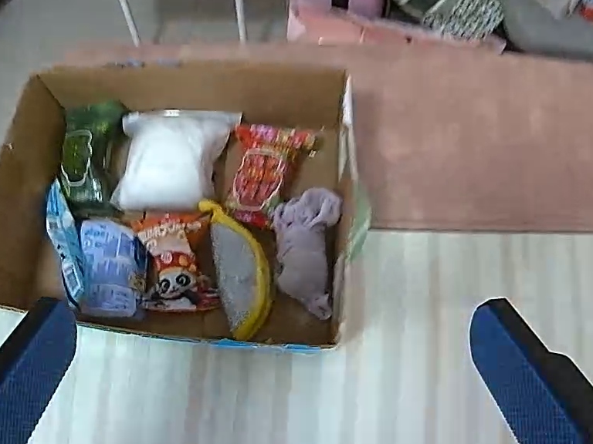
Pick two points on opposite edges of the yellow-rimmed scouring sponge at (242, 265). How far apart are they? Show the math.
Real size: about 4.9 cm
Edges: (215, 272), (268, 260)
Size in the image = sqrt((268 - 215)^2 + (272 - 260)^2) = 54 px
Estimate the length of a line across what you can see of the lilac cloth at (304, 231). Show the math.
Real size: about 10.4 cm
Edges: (298, 302), (309, 188)
Size in the image = sqrt((309 - 298)^2 + (302 - 188)^2) = 115 px
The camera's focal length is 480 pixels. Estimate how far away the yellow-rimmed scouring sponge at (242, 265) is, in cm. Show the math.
Depth = focal length * real size / size in the image = 480 * 4.9 / 54 = 43.6 cm
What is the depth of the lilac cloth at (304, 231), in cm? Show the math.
Depth = focal length * real size / size in the image = 480 * 10.4 / 115 = 43.4 cm
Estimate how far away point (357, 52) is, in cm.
57.6
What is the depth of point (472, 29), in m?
1.028
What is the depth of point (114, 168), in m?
0.521
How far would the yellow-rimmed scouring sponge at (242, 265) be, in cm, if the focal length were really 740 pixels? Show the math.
Depth = focal length * real size / size in the image = 740 * 4.9 / 54 = 67.1 cm
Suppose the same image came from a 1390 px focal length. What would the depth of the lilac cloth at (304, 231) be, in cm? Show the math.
Depth = focal length * real size / size in the image = 1390 * 10.4 / 115 = 125.7 cm
